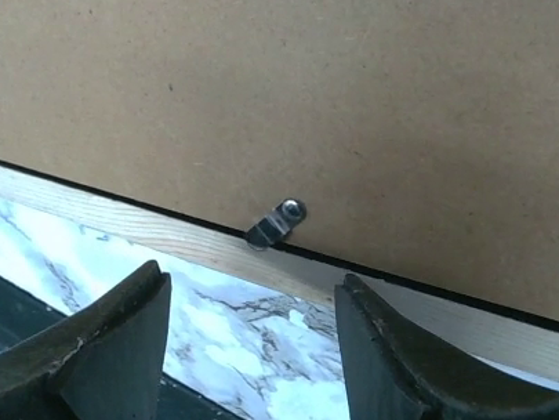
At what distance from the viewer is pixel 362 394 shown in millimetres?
115

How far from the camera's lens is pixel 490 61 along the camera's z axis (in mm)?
114

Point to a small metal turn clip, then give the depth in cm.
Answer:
(275, 220), 16.2 cm

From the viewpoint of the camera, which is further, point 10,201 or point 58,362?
point 10,201

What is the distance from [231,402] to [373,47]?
174 mm

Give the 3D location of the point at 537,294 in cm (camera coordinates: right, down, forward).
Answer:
(6.3, 2.1, 13.2)

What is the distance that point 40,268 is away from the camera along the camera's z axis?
0.870 ft

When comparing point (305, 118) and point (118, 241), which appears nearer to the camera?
point (305, 118)

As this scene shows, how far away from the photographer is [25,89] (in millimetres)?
191

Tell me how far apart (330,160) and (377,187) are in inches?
0.56

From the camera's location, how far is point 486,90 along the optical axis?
117 mm

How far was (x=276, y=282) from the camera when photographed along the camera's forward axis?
0.572 ft

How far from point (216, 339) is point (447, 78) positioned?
148 millimetres

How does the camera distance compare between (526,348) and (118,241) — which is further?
(118,241)

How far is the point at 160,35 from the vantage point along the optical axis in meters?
0.152

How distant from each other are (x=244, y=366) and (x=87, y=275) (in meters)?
0.086

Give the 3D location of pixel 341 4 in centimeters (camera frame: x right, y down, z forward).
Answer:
(1.4, -4.7, 12.3)

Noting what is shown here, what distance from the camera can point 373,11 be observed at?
0.121 meters
